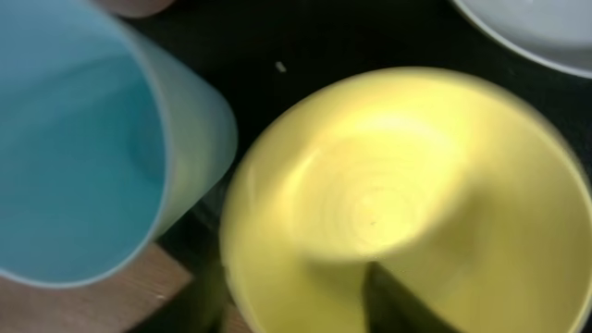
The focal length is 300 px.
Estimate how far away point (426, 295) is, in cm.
13.7
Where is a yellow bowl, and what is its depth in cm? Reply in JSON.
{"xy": [412, 174], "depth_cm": 13.9}
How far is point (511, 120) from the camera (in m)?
0.099
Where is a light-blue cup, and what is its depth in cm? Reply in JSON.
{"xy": [104, 74], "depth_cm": 11.2}
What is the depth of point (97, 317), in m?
0.187
